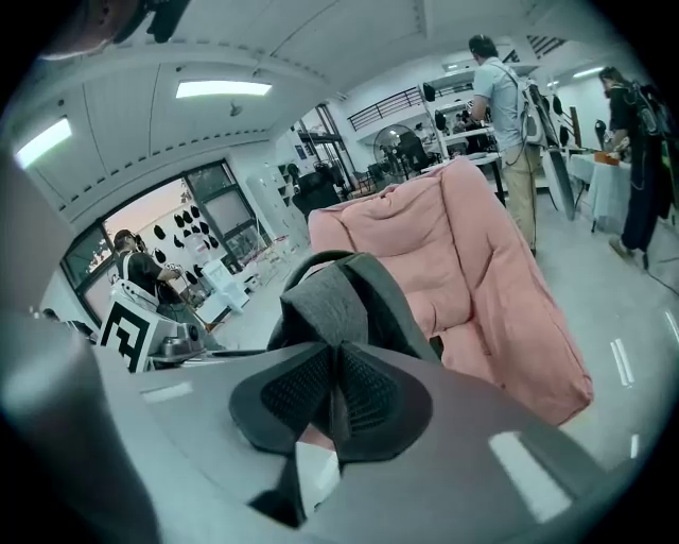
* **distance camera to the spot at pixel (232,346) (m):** 1.7
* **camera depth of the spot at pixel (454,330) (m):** 0.4
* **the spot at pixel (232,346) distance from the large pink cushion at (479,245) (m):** 2.4
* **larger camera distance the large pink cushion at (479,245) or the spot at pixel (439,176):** spot at pixel (439,176)
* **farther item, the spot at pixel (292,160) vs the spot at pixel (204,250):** spot at pixel (292,160)
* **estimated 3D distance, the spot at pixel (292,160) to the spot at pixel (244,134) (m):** 1.2
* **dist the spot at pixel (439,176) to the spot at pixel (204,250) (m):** 2.8
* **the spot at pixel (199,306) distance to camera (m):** 2.1
